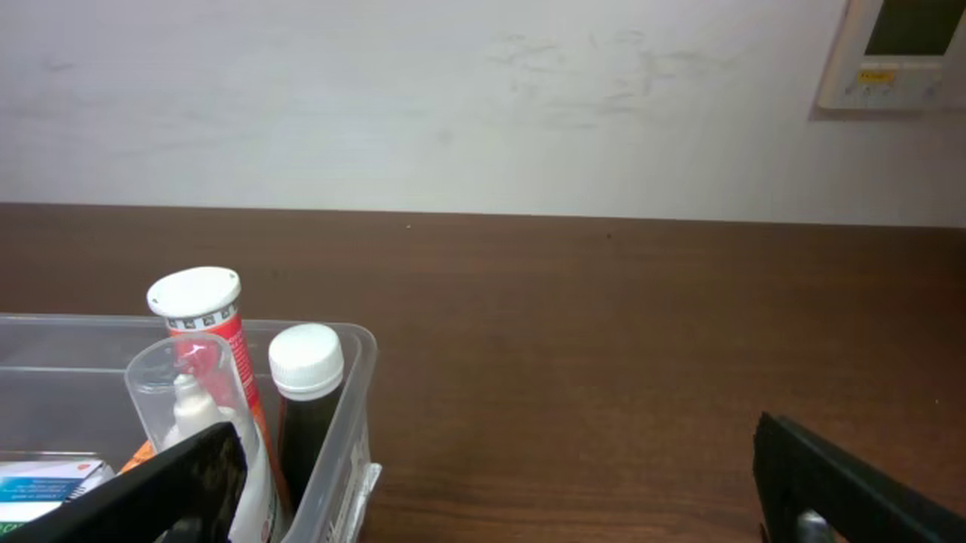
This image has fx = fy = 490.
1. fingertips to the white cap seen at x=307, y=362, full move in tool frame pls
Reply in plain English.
Using the gripper's own axes, the move from the fingertips to the white cap seen at x=307, y=362 is 71 mm to the left, 48 mm down and 95 mm forward.
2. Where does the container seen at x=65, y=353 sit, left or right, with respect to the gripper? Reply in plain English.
Relative to the gripper, the container seen at x=65, y=353 is on the left.
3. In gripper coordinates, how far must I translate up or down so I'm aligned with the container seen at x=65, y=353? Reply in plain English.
For the arm to point straight at the container seen at x=65, y=353, its up/down shift in the end effector's frame is 88 mm down.
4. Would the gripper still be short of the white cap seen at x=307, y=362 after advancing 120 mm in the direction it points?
no
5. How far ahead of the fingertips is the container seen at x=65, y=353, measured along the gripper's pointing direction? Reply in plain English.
The axial distance from the jaws to the container seen at x=65, y=353 is 160 mm.
